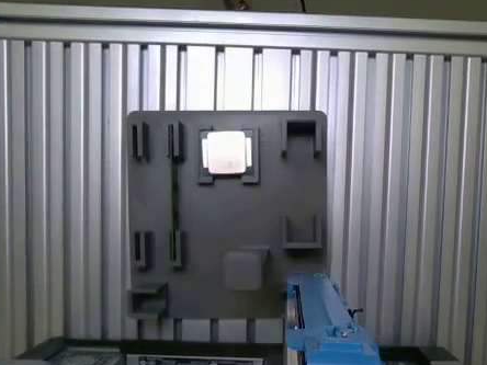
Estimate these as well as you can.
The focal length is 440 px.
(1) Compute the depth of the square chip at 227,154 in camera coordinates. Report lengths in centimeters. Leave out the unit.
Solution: 43.2
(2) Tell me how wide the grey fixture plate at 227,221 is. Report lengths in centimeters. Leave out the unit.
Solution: 20.7
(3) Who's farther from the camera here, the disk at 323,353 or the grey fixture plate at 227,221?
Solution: grey fixture plate
